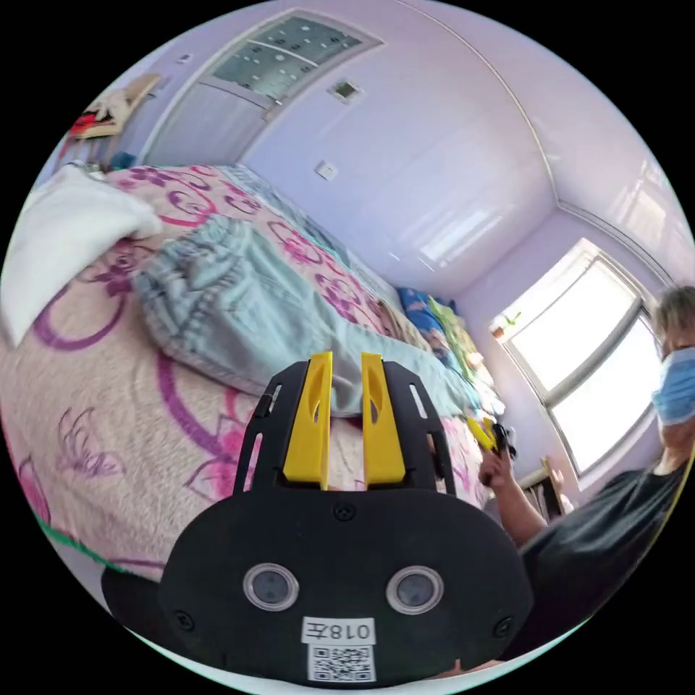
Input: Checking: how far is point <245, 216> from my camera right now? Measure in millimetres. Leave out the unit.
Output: 581
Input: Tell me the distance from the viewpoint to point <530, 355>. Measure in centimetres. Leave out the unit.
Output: 147.2
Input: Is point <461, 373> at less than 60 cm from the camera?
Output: no
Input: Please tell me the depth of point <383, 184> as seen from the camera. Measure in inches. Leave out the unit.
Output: 52.1
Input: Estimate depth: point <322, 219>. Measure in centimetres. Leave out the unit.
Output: 148.5
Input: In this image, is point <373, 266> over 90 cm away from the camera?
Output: yes
